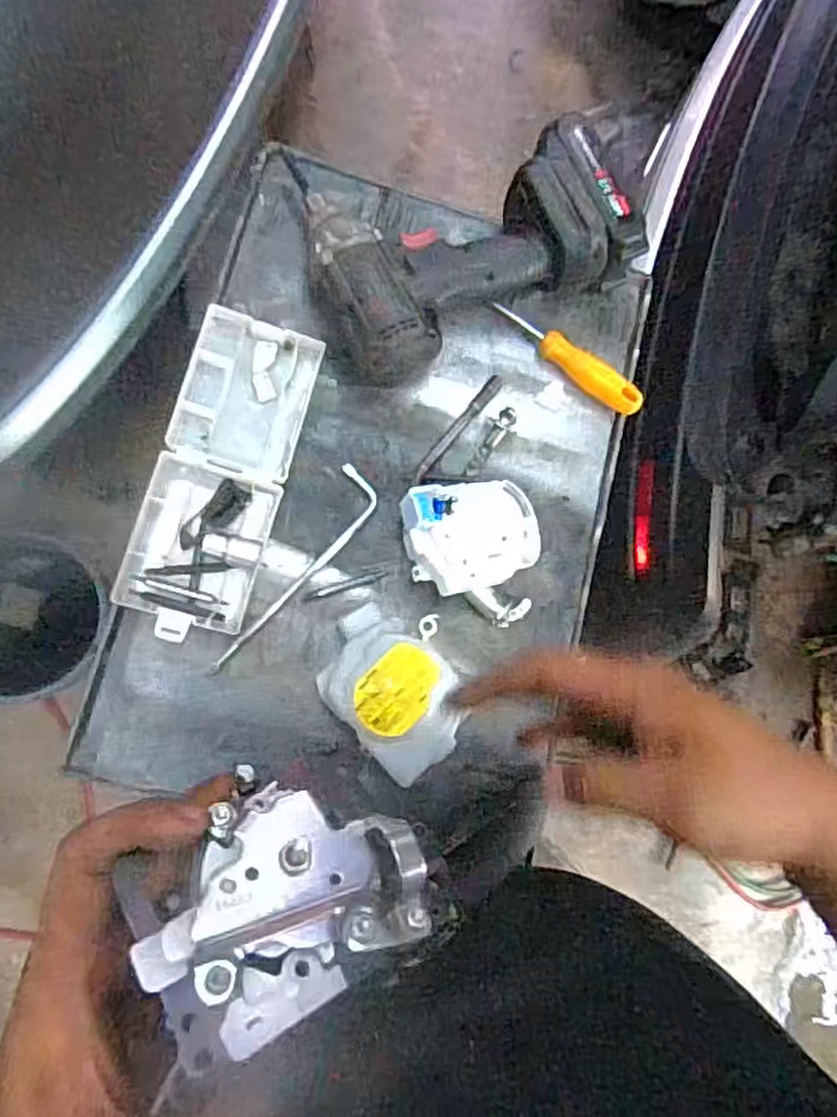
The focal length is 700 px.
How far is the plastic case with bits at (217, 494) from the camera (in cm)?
49.8
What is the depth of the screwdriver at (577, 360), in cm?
55.4
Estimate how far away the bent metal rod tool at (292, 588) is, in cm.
50.7
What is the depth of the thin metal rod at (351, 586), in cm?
51.3
